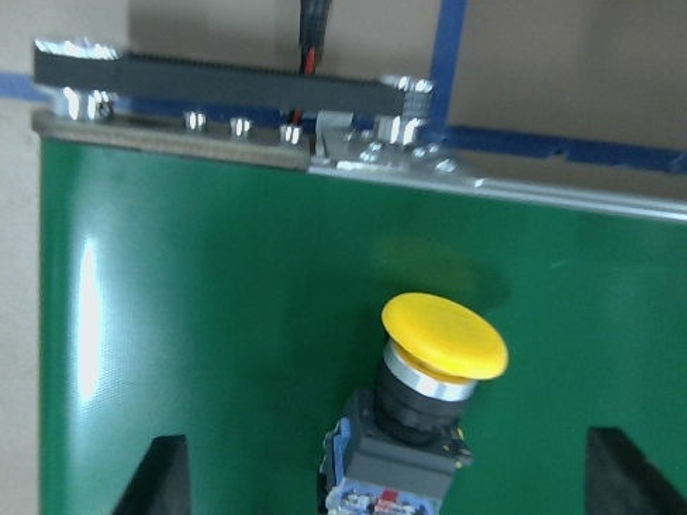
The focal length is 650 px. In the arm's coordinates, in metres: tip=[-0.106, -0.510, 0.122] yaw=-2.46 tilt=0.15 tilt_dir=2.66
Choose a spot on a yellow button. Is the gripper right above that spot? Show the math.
Yellow button: pixel (434, 328)
Spot straight below the gripper: (359, 347)
Gap right in the image ≈ 0.021 m
Gap up in the image ≈ 0.014 m
Image right, in the arm's axes = (cos(yaw), sin(yaw)) = (cos(-2.46), sin(-2.46)) = (-0.777, -0.630)
Image up, in the arm's axes = (-sin(yaw), cos(yaw)) = (0.630, -0.777)
Move = gap right × image right + gap up × image up = 0.021 × (-0.777, -0.630) + 0.014 × (0.630, -0.777) = (-0.007, -0.024) m
New position = tip + move = (-0.106, -0.510) + (-0.007, -0.024) = (-0.113, -0.534) m
Length of the move = √((-0.007)² + (-0.024)²) = 0.025 m
Lined up (within 0.02 m)? 0.025 ≥ 0.02, so no
